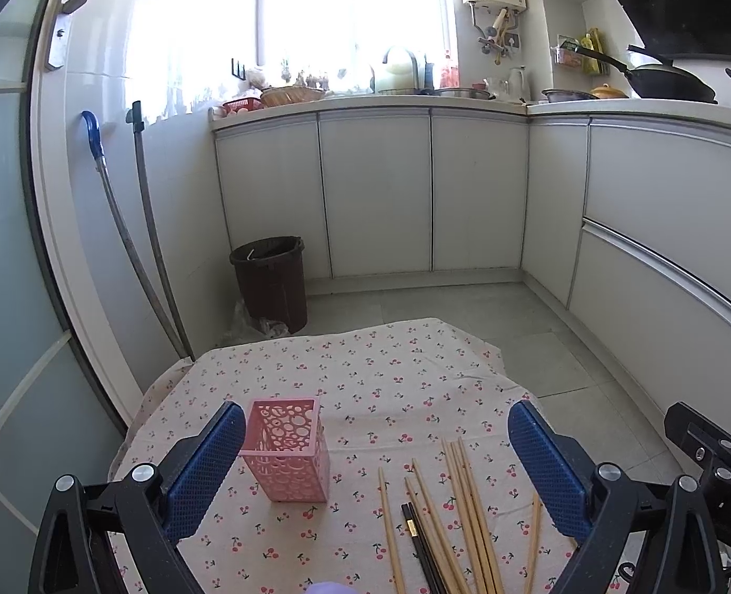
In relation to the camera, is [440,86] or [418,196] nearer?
[418,196]

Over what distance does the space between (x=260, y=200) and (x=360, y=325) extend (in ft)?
1.989

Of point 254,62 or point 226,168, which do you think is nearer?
point 226,168

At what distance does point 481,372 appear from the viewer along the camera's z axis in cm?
47.0

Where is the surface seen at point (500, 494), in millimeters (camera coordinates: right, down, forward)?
(149, 217, 288)

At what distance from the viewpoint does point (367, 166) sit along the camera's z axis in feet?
3.686

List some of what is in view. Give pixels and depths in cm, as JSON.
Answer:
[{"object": "cherry-print cloth", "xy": [379, 372], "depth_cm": 49.7}, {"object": "upright pink perforated holder", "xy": [287, 453], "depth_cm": 25.8}]

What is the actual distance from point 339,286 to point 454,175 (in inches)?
25.43

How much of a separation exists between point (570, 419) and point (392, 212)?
3.054ft

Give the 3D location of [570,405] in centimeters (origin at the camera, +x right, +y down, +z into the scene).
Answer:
(53.9, 28.1, 69.7)

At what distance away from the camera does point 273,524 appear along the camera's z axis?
27.8 centimetres

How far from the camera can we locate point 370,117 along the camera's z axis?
1.043 m

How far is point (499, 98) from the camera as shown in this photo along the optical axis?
1.230 metres

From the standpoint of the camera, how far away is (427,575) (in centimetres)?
21.5

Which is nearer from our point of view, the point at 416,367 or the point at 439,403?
the point at 439,403

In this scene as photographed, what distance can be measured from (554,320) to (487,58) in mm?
1443

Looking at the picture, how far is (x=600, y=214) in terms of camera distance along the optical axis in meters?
0.736

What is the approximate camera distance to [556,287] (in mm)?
1037
